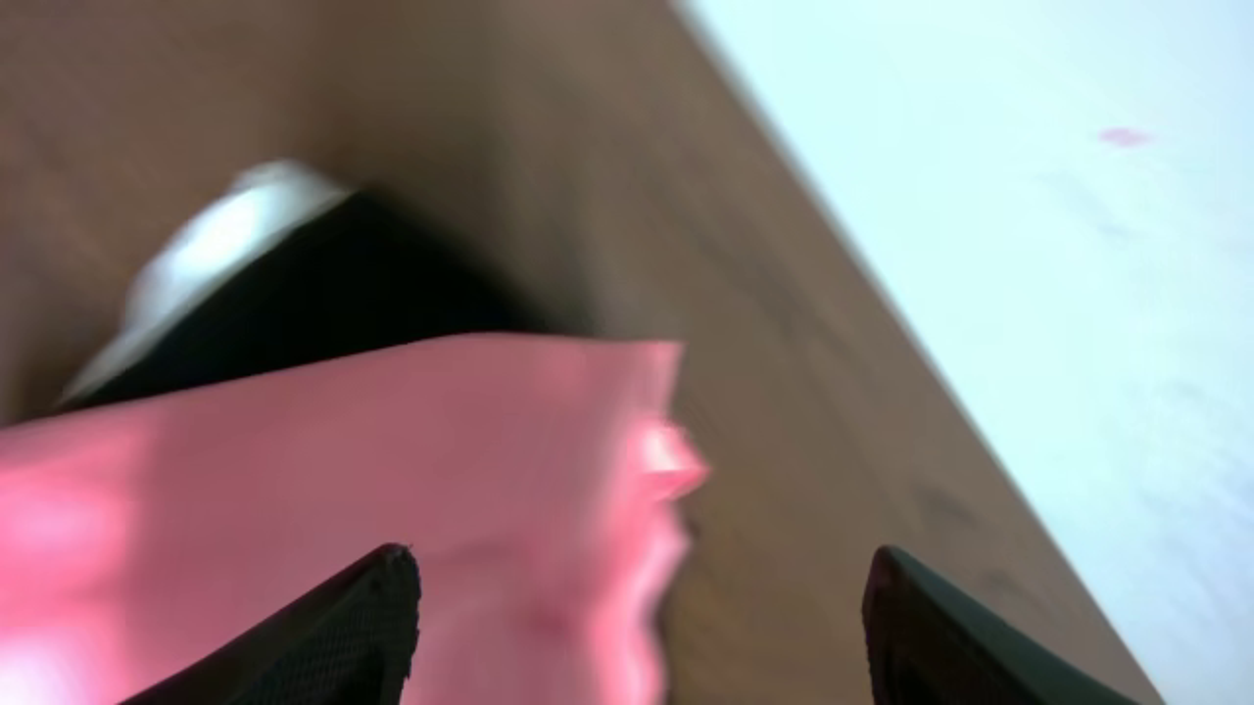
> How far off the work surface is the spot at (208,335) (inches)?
about 1.1 in
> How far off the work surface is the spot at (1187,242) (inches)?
about 6.8 in
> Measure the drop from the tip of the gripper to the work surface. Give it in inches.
about 6.9 in
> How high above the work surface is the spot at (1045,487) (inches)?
about 0.9 in
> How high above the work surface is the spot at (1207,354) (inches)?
about 6.2 in
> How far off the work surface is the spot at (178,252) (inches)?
about 0.0 in
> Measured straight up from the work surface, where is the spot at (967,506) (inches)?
about 0.0 in
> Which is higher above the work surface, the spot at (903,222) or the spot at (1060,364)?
the spot at (1060,364)
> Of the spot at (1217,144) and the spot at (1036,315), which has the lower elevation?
the spot at (1036,315)
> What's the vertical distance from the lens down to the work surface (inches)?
about 10.2 in
